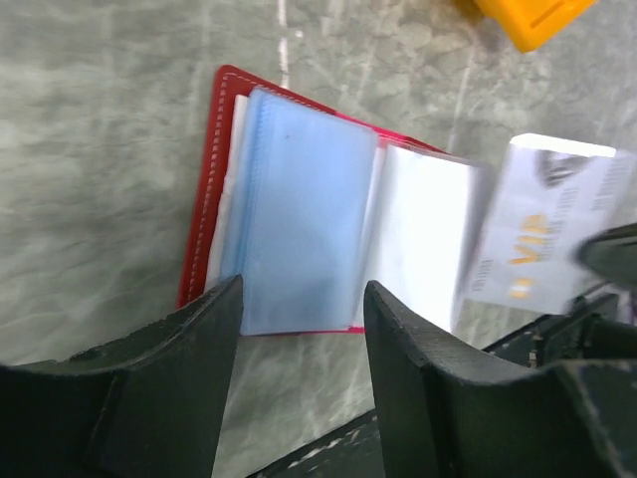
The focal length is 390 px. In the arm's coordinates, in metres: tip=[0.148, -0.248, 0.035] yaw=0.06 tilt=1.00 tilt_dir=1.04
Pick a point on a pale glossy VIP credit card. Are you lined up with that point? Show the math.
Pale glossy VIP credit card: pixel (560, 189)
Spot straight below the gripper: (278, 281)
Offset right in the picture ≈ 0.117 m
Offset up in the picture ≈ 0.039 m
Picture right, in the arm's axes = (cos(yaw), sin(yaw)) = (cos(0.06), sin(0.06)) = (0.998, 0.060)
Picture up, in the arm's axes = (-sin(yaw), cos(yaw)) = (-0.060, 0.998)
Move = offset right × picture right + offset up × picture up = 0.117 × (0.998, 0.060) + 0.039 × (-0.060, 0.998) = (0.114, 0.046) m
Target = tip + move = (0.148, -0.248) + (0.114, 0.046) = (0.262, -0.202) m
Length of the move = √(0.114² + 0.046²) = 0.123 m
Lined up (within 0.02 m)? 0.123 ≥ 0.02, so no
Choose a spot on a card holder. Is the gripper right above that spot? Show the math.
Card holder: pixel (304, 176)
Spot straight below the gripper: (278, 281)
Offset right in the picture ≈ 0.013 m
Offset up in the picture ≈ 0.042 m
Picture right, in the arm's axes = (cos(yaw), sin(yaw)) = (cos(0.06), sin(0.06)) = (0.998, 0.060)
Picture up, in the arm's axes = (-sin(yaw), cos(yaw)) = (-0.060, 0.998)
Move = offset right × picture right + offset up × picture up = 0.013 × (0.998, 0.060) + 0.042 × (-0.060, 0.998) = (0.010, 0.043) m
Target = tip + move = (0.148, -0.248) + (0.010, 0.043) = (0.158, -0.205) m
Length of the move = √(0.010² + 0.043²) = 0.044 m
Lined up (within 0.02 m)? 0.044 ≥ 0.02, so no
